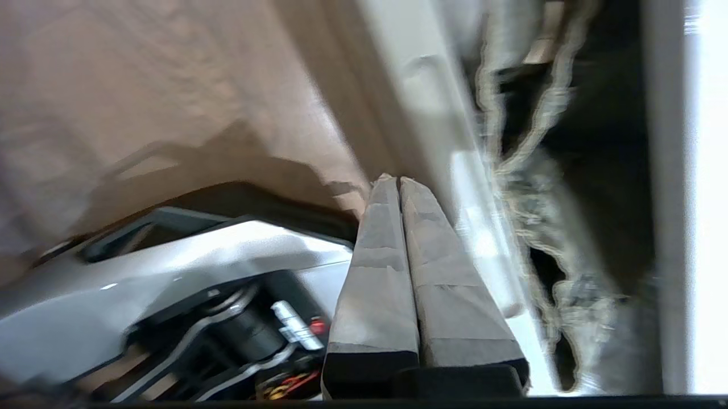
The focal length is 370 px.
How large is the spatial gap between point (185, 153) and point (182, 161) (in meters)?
0.019

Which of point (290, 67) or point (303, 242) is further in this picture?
point (290, 67)

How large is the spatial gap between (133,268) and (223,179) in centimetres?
27.4

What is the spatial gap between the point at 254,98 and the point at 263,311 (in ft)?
1.327

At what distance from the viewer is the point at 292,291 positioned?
0.605 metres

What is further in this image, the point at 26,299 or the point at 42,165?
the point at 42,165

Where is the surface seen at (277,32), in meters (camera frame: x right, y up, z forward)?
(-0.162, 0.323, 0.664)

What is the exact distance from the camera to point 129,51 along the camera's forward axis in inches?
25.37

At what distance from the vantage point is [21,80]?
0.642 metres

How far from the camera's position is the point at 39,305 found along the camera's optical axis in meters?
0.551

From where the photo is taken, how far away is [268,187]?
0.788m

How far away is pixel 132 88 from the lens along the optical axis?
67.0cm

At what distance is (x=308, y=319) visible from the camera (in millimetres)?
642

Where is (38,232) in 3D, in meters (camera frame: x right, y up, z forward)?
(-0.687, -0.046, 0.764)

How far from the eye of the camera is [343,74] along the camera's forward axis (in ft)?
2.332

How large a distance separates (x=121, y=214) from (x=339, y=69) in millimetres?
542

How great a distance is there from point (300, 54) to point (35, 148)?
53.5 cm

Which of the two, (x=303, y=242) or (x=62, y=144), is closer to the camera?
(x=303, y=242)

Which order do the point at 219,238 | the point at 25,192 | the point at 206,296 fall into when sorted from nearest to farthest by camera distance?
the point at 219,238 → the point at 206,296 → the point at 25,192

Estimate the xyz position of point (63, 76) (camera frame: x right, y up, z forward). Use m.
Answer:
(-0.539, 0.237, 0.647)

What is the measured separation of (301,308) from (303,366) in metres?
0.210

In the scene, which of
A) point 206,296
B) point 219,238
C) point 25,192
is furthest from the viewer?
point 25,192

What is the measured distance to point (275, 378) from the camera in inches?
29.90
